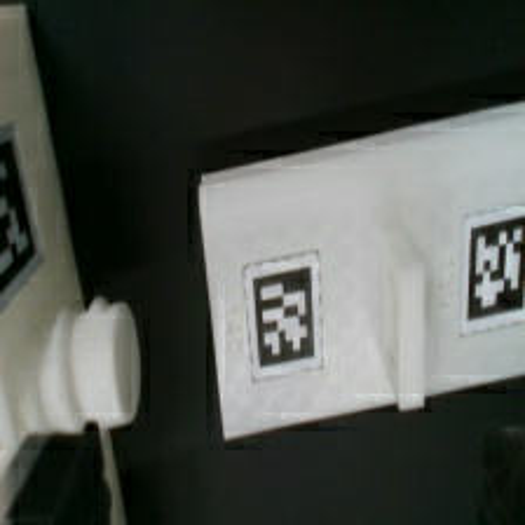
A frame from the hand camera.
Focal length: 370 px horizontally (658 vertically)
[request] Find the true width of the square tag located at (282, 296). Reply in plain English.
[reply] A grasp on the square tag located at (282, 296) requires a jaw opening of about 1.0 inches.
